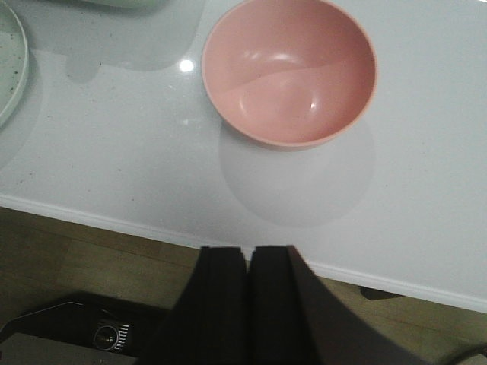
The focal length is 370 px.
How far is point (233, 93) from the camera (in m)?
0.33
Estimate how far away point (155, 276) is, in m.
1.06
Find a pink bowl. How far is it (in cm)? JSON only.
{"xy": [290, 71], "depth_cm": 34.7}
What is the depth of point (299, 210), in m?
0.32
